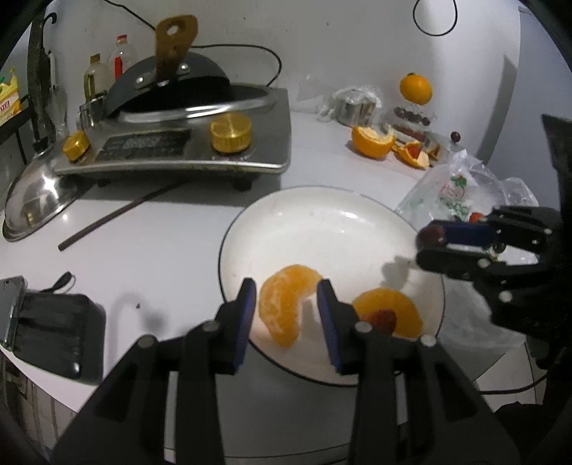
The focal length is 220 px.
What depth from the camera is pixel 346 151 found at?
0.393 metres

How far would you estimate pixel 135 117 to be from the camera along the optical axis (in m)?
0.213

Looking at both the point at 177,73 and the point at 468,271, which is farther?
the point at 177,73

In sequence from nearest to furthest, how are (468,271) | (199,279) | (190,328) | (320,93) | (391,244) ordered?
1. (468,271)
2. (190,328)
3. (199,279)
4. (391,244)
5. (320,93)

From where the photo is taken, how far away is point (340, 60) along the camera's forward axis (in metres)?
0.477

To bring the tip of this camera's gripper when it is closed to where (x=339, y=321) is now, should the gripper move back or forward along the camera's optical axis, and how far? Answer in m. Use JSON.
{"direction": "back", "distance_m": 0.048}

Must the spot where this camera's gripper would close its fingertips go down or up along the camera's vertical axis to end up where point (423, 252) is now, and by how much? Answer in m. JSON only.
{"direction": "up", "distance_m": 0.021}

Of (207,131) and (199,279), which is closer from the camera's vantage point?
(199,279)

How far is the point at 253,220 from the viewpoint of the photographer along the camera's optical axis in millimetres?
186

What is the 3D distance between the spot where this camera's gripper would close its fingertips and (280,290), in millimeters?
5

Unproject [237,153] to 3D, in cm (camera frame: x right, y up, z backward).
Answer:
(-4.2, 7.0, -18.8)

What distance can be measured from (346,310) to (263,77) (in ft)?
2.063

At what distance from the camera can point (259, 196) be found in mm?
255

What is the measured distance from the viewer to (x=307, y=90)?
1.783ft

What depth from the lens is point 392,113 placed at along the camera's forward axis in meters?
0.504

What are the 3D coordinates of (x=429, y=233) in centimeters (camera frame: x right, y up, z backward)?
(10.0, -0.1, -12.7)

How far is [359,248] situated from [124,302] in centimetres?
21.7

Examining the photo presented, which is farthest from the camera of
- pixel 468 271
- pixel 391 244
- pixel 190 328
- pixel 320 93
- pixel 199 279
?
pixel 320 93

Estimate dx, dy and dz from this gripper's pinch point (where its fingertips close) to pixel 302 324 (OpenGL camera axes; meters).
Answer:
(0.013, -0.030, -0.011)

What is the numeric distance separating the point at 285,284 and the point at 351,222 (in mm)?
115

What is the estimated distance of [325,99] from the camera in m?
0.565

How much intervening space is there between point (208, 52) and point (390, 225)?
0.619m

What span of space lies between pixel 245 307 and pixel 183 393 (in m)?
0.052

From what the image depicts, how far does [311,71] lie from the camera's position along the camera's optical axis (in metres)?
0.500

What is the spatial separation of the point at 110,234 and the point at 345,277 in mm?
244

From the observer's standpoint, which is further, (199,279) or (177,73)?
(177,73)

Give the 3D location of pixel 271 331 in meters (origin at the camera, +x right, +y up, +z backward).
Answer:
(-0.008, -0.062, -0.125)
